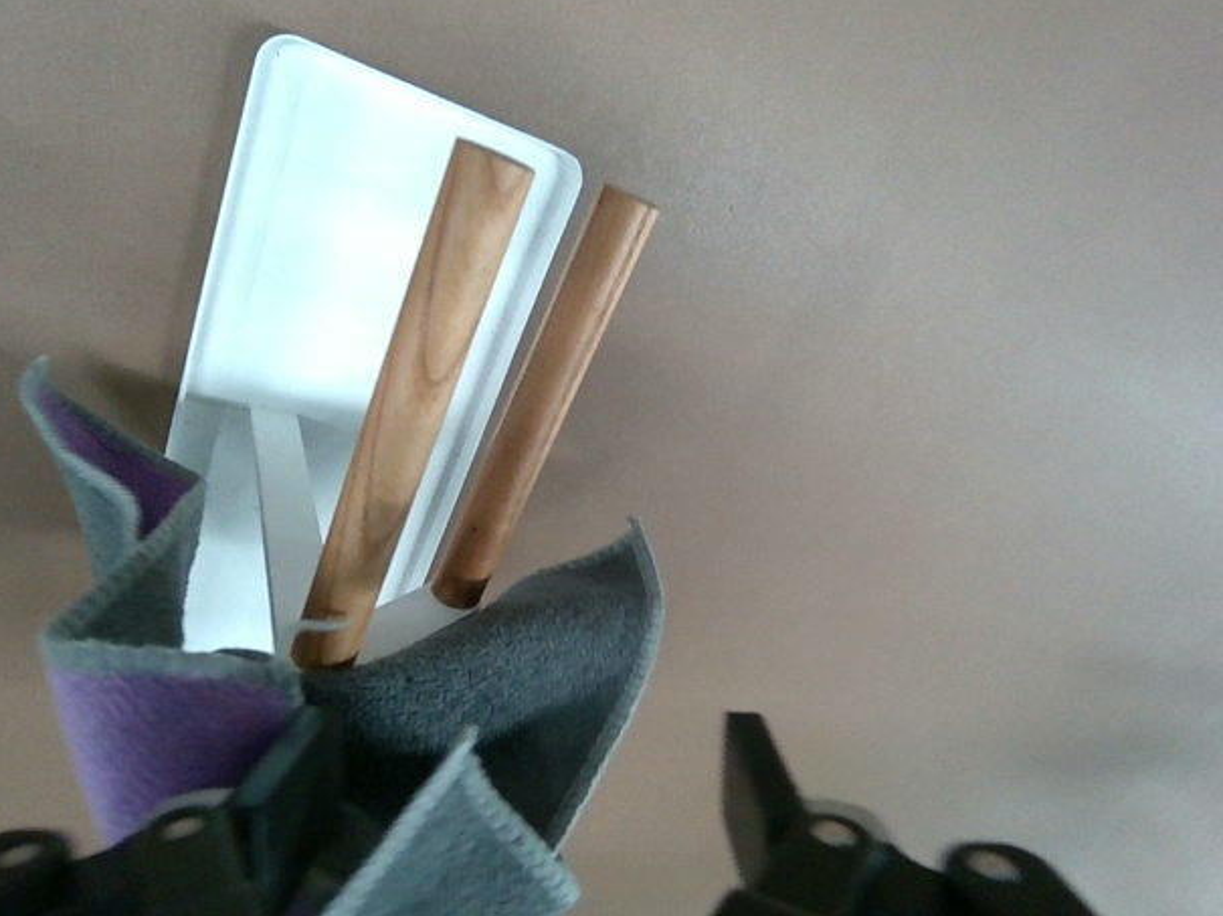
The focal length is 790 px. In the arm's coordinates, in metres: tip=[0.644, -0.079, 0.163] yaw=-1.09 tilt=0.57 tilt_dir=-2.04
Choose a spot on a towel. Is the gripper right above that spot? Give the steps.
Towel: at (518, 678)
Where the gripper would land: (481, 637)
Gap right in the image ≈ 0.008 m
Gap up in the image ≈ -0.011 m
Image right, in the arm's axes = (cos(yaw), sin(yaw)) = (cos(-1.09), sin(-1.09)) = (0.462, -0.887)
Image up, in the arm's axes = (-sin(yaw), cos(yaw)) = (0.887, 0.462)
Move = gap right × image right + gap up × image up = 0.008 × (0.462, -0.887) + (-0.011) × (0.887, 0.462) = (-0.006, -0.012) m
Goal = tip + move = (0.644, -0.079) + (-0.006, -0.012) = (0.638, -0.091) m
Length of the move = √((-0.006)² + (-0.012)²) = 0.013 m
Lined up (within 0.02 m)? 0.013 < 0.02, so yes
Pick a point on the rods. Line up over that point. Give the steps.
Rods: at (427, 360)
Where the gripper would land: (481, 637)
Gap right in the image ≈ -0.005 m
Gap up in the image ≈ 0.079 m
Image right, in the arm's axes = (cos(yaw), sin(yaw)) = (cos(-1.09), sin(-1.09)) = (0.462, -0.887)
Image up, in the arm's axes = (-sin(yaw), cos(yaw)) = (0.887, 0.462)
Move = gap right × image right + gap up × image up = -0.005 × (0.462, -0.887) + 0.079 × (0.887, 0.462) = (0.068, 0.041) m
Goal = tip + move = (0.644, -0.079) + (0.068, 0.041) = (0.712, -0.038) m
Length of the move = √(0.068² + 0.041²) = 0.079 m
Lined up before the move (within 0.02 m)? 0.079 ≥ 0.02, so no
